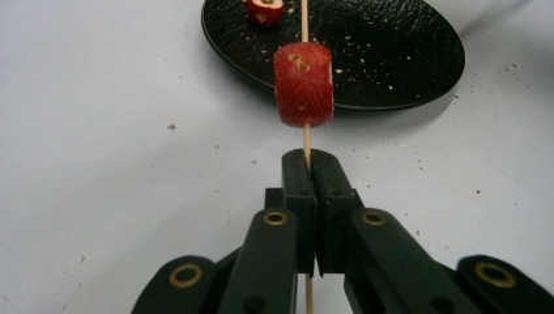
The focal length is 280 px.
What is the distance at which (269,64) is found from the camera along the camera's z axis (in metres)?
0.20

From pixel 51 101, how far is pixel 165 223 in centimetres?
11.7

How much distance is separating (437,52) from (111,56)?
250 mm

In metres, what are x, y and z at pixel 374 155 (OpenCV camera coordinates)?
(0.061, -0.001, 0.178)

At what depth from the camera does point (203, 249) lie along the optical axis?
0.13 m

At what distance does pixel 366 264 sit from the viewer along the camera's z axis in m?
0.06

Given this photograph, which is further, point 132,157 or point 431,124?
point 431,124

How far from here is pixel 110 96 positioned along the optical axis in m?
0.18

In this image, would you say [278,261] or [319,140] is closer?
[278,261]

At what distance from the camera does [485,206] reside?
6.41 inches

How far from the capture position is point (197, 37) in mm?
234

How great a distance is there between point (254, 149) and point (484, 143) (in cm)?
15.8

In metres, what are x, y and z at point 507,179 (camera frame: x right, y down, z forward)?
(0.144, 0.014, 0.176)

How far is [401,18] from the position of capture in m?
0.26

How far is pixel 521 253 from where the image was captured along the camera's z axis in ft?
0.48

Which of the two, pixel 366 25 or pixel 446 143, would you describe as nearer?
pixel 446 143

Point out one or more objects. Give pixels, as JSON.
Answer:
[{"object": "skewer", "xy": [303, 16]}]

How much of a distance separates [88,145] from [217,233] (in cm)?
9.3
